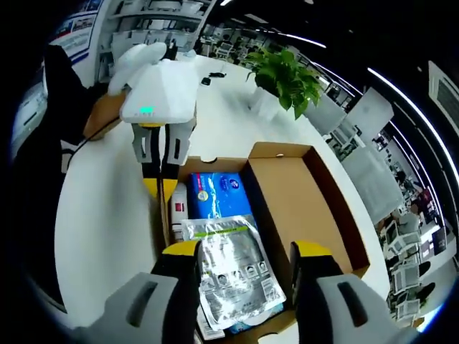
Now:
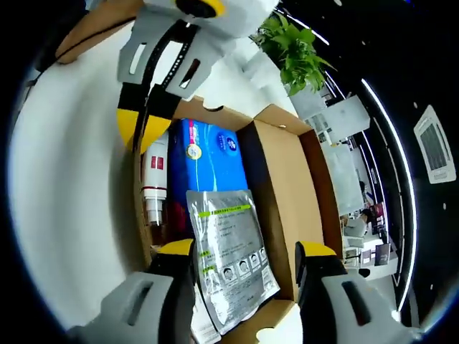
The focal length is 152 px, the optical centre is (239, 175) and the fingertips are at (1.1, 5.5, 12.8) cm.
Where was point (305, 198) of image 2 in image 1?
[313, 213]
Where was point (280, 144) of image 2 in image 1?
[278, 171]
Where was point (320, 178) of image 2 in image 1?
[329, 188]
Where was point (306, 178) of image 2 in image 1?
[314, 193]
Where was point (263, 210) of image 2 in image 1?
[267, 231]
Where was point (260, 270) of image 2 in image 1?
[258, 280]
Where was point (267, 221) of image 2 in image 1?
[268, 239]
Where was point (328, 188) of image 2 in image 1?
[339, 196]
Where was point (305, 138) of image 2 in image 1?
[307, 157]
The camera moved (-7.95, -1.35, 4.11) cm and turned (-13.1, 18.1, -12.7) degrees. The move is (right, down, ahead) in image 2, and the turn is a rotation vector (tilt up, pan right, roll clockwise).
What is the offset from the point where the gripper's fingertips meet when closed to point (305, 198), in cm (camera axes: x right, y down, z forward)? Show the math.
In image 1: (313, 213)
Lens distortion: large, but it mostly cancels out here
Without the rotation = (313, 213) rotated by (13.1, -18.1, 12.7) degrees = (254, 184)
Shift in x = 254 − 305 = -51 px
Pixels from centre = 254 − 239 = 15 px
Depth = (focal length × move right − pixels from centre × move ahead) ÷ shift = (152 × (-7.95) − 15 × 4.11) ÷ (-51) = (-1208.4 − 61.65) ÷ (-51) = -1270.05 ÷ (-51) = 24.9 cm
Right of the camera ≈ 11.7 cm
Down from the camera ≈ 4.2 cm
Offset = (right, down, depth) − fingertips = (11.7, 4.2, 24.9) − (1.1, 5.5, 12.8) = (10.6, -1.3, 12.1) cm
Is that point where the fingertips would close? no
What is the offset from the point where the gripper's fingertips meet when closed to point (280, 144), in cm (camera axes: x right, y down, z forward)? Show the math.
In image 1: (278, 171)
Lens distortion: small
Without the rotation = (278, 171) rotated by (13.1, -18.1, 12.7) degrees = (234, 140)
Shift in x = 234 − 280 = -46 px
Pixels from centre = 234 − 239 = -5 px
Depth = (focal length × move right − pixels from centre × move ahead) ÷ shift = (152 × (-7.95) − (-5) × 4.11) ÷ (-46) = (-1208.4 − (-20.55)) ÷ (-46) = -1187.85 ÷ (-46) = 25.8 cm
Right of the camera ≈ 7.1 cm
Down from the camera ≈ -5.4 cm
Offset = (right, down, depth) − fingertips = (7.1, -5.4, 25.8) − (1.1, 5.5, 12.8) = (6.0, -10.9, 13.0) cm
Is that point where the fingertips would close? no
